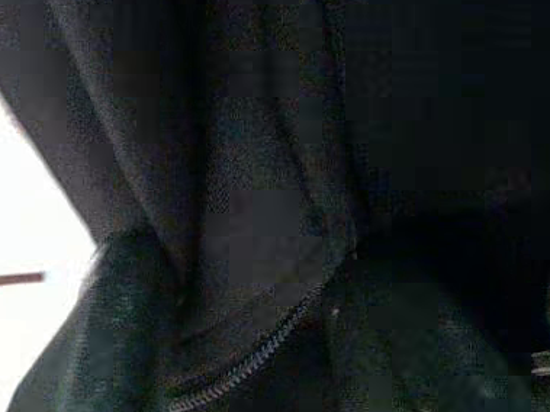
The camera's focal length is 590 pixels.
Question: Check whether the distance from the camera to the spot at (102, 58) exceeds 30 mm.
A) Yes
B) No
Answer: A

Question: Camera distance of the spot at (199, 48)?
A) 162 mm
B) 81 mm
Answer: B

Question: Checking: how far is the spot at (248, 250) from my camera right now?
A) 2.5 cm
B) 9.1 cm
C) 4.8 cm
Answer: B

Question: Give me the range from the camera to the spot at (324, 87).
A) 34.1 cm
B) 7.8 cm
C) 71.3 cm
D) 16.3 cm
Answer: B

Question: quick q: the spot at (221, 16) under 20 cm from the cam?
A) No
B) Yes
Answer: B

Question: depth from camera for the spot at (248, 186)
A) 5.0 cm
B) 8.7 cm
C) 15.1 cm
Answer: B

